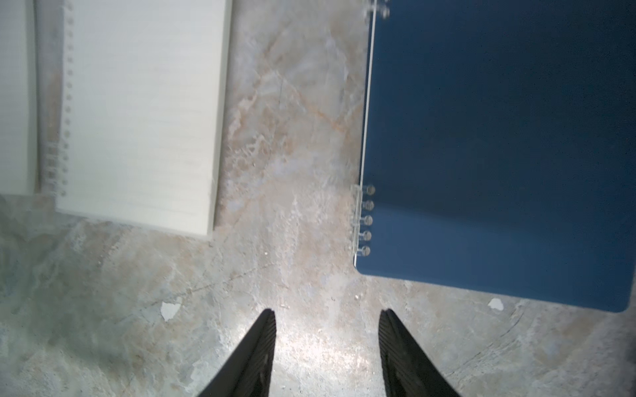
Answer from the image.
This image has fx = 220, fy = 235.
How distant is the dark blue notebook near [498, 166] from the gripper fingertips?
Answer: 134 mm.
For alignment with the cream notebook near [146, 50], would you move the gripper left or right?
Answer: Left.
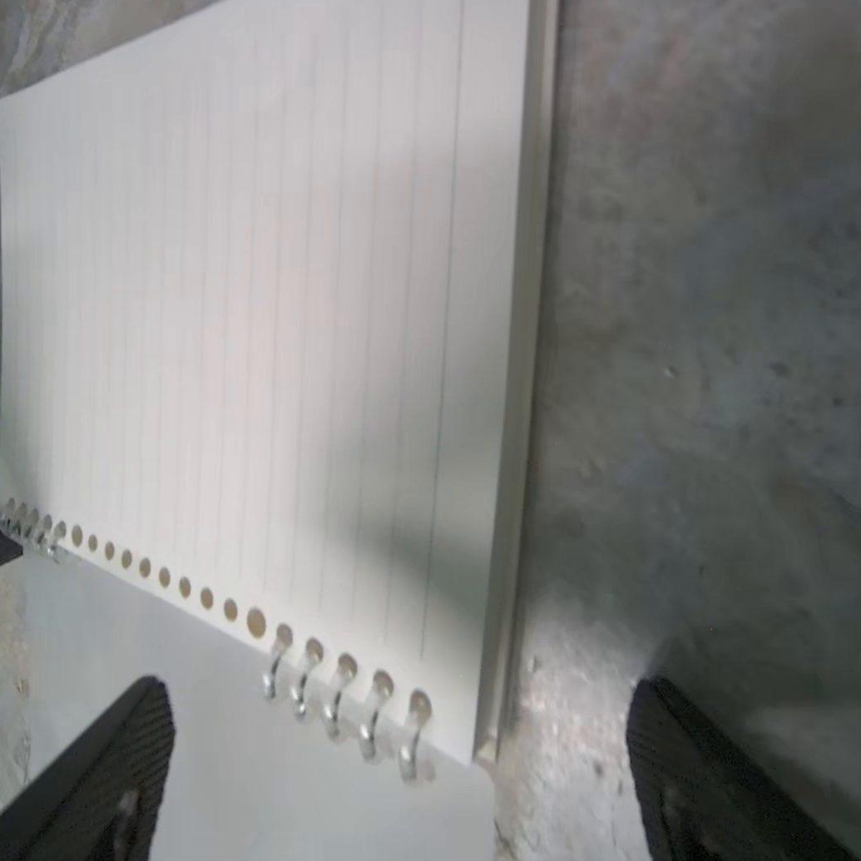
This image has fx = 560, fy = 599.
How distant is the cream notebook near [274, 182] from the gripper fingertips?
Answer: 112 mm.
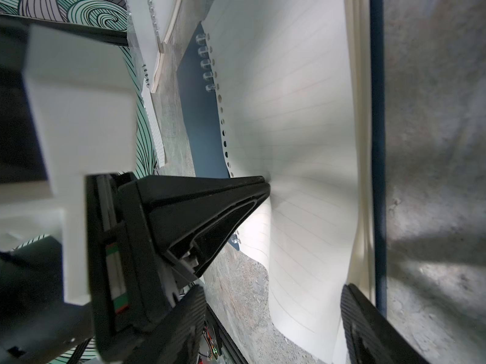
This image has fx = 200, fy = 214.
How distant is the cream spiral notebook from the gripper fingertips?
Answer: 119 mm.
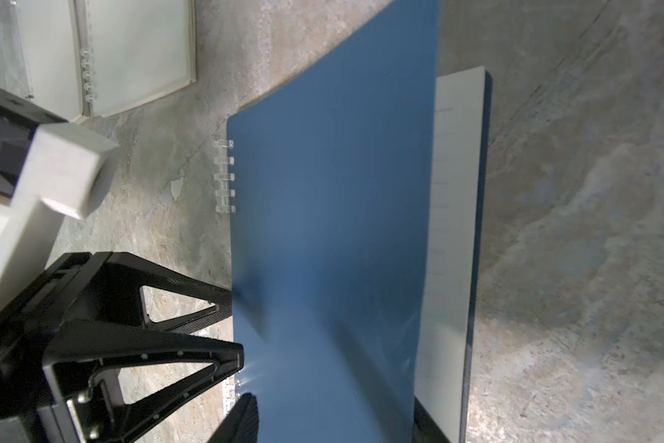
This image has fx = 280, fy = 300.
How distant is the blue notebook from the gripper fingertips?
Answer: 99 mm.
